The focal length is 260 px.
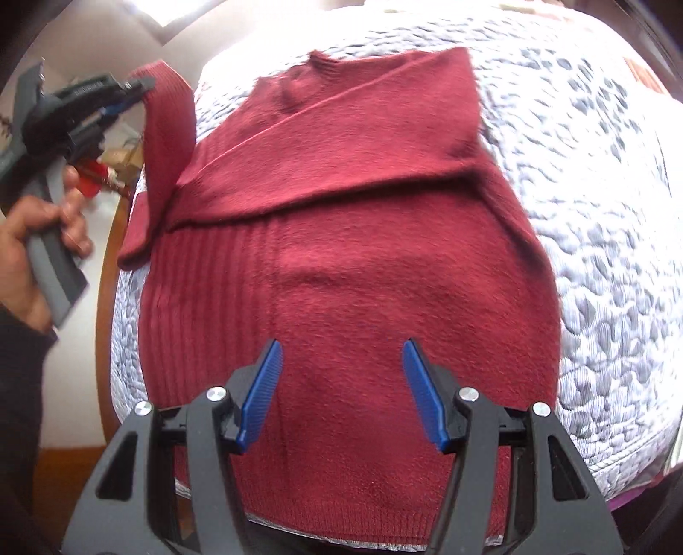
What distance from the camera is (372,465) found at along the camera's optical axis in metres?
0.179

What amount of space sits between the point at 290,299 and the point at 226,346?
0.087 meters

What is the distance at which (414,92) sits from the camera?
0.701 ft

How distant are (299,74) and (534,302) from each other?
0.390m

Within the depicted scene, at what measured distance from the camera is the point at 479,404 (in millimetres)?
68

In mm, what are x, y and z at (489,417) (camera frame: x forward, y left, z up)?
(62, -44, -41)

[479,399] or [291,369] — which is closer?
[479,399]

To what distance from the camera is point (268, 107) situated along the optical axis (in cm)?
29.4

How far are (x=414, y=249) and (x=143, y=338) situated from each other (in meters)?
0.335

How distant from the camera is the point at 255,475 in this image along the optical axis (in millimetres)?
208

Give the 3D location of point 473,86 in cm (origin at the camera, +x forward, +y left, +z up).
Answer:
(18.2, -12.8, 19.1)

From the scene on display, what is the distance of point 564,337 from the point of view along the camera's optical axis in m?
0.146

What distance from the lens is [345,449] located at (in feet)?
0.617

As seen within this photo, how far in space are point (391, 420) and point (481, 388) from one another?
7.2 cm

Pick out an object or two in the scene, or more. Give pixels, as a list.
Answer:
- grey quilted bedspread (598, 213)

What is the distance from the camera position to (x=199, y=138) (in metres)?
0.389

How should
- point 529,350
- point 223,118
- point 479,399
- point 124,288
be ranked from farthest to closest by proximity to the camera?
1. point 223,118
2. point 124,288
3. point 529,350
4. point 479,399

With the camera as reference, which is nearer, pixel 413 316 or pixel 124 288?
pixel 413 316
